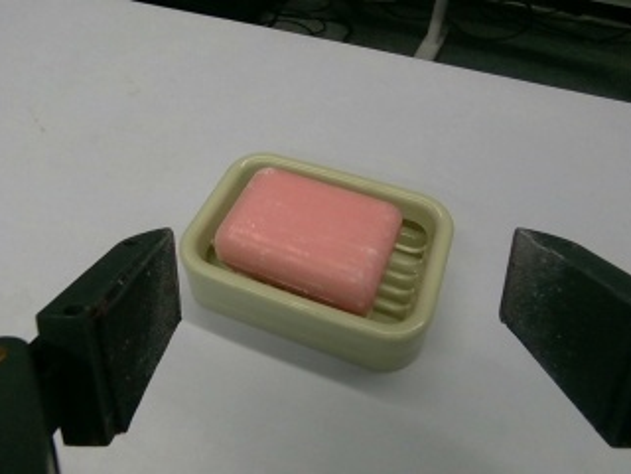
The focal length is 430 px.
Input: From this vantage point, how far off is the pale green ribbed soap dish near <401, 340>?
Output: Close to 17.9 centimeters.
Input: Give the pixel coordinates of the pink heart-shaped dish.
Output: I'd need a view that shows the pink heart-shaped dish, and this one doesn't.
